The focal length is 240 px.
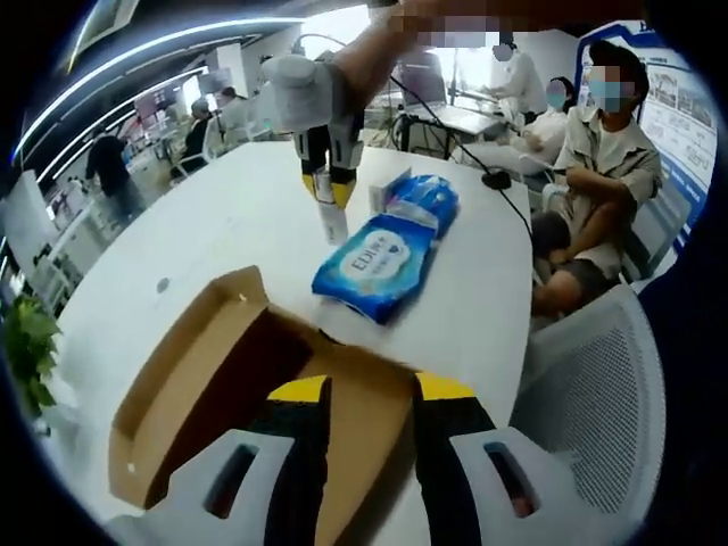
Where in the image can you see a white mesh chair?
(593, 397)

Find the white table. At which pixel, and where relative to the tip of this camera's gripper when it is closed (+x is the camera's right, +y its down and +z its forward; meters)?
(205, 239), offset (-0.367, -0.120, 0.309)

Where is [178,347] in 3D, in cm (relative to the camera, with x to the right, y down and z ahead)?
(-27.1, 10.6, 23.9)

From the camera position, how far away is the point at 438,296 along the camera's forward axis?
0.32m

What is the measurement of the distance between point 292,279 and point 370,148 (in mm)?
556

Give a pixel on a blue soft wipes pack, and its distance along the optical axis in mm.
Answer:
[387, 245], 343 mm

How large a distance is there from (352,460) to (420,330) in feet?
0.57

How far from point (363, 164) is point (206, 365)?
59.6 centimetres

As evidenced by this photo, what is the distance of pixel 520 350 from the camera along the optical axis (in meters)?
0.26

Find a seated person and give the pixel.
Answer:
(602,171)

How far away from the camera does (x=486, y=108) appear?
56.23 inches

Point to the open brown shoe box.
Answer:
(216, 381)

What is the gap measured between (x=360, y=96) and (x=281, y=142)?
0.82 m

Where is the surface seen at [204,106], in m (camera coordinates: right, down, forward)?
(-1.674, -1.632, 1.506)

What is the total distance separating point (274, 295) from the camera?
0.33 m

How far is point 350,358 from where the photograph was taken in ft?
0.69

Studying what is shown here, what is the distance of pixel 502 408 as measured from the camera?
21.2cm

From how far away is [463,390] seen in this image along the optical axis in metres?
0.08

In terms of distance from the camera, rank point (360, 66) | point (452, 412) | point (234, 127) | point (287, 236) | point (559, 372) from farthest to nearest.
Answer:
point (234, 127)
point (287, 236)
point (559, 372)
point (360, 66)
point (452, 412)

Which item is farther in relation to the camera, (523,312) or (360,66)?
(523,312)

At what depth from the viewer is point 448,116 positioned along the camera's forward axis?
66.2 centimetres

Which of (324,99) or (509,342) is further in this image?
(509,342)

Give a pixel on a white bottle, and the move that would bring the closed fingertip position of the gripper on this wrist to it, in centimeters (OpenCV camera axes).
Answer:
(332,218), offset (-5.2, -12.1, 19.6)
